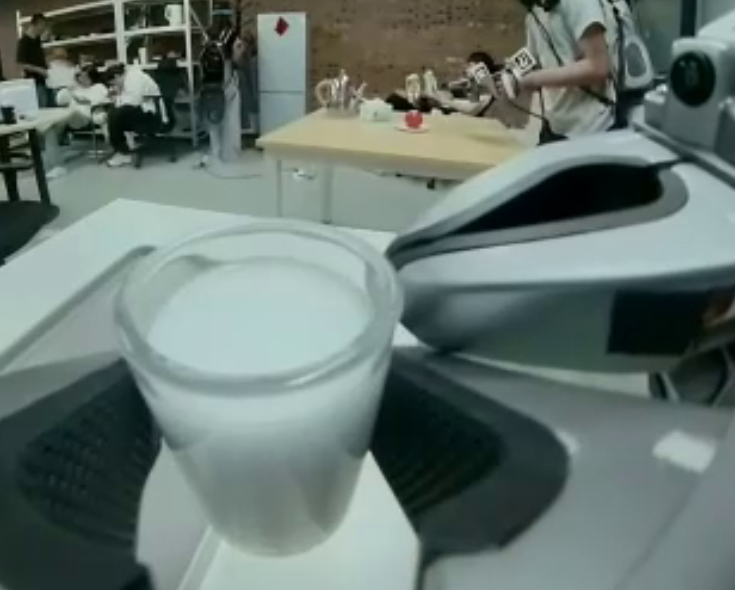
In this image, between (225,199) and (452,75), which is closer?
(225,199)

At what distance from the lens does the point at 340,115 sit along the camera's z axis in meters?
1.506

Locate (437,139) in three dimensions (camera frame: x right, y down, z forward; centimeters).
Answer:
(27.0, -53.3, 122.3)

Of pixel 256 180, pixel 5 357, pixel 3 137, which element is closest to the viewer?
pixel 5 357

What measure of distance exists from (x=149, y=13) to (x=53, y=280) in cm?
423.7

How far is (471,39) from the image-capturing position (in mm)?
3177

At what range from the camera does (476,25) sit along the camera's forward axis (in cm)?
308.7

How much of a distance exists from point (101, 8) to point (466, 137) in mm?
4501

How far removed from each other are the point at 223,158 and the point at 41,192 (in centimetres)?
176.2

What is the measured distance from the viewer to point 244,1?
2.854 metres

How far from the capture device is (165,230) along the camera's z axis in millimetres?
509

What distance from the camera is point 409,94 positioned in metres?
2.884

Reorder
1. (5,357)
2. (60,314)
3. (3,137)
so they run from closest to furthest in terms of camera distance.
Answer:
(5,357)
(60,314)
(3,137)

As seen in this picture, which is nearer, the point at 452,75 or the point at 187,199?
the point at 187,199

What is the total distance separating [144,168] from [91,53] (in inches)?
84.90

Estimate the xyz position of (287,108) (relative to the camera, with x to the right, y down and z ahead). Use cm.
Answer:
(-74.3, -182.5, 317.3)

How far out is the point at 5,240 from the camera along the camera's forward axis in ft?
2.787

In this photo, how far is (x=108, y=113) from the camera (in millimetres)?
2360

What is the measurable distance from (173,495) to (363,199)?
250.9 cm

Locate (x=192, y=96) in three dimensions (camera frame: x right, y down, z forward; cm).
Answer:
(-175.4, -197.6, 297.3)

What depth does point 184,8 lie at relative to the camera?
2417 millimetres

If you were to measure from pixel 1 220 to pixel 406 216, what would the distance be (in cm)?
225.9

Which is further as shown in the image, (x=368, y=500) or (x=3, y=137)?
(x=3, y=137)
